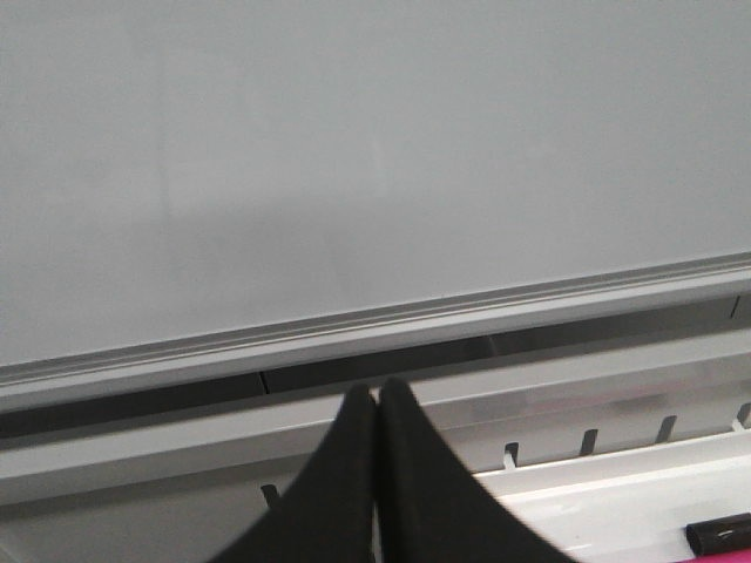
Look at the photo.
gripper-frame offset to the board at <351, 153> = 0.4 inches left, 1.5 inches up, 4.3 inches forward
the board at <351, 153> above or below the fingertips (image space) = above
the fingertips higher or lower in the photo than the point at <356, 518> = higher
